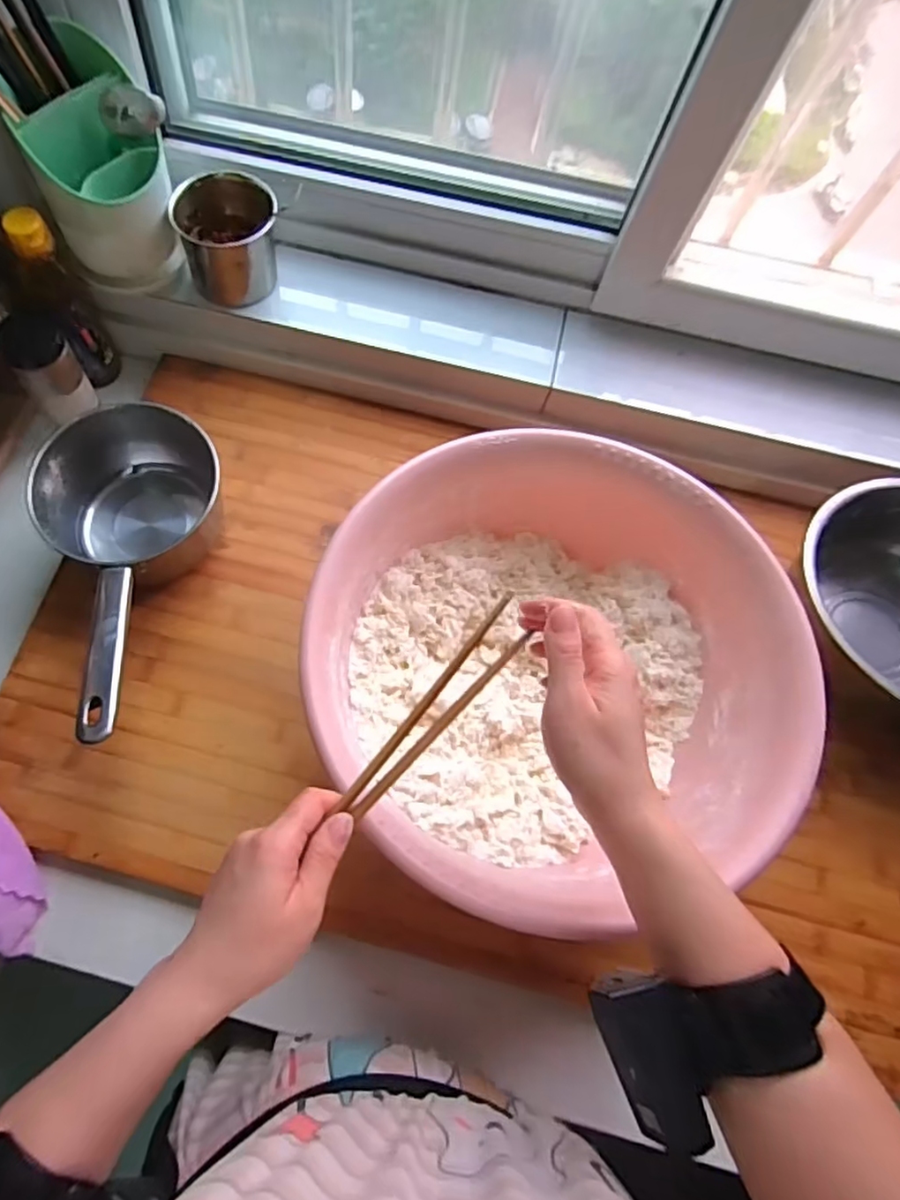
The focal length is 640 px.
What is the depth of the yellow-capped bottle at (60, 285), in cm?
60.3
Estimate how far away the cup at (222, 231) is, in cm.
61.4
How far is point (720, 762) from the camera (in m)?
0.42
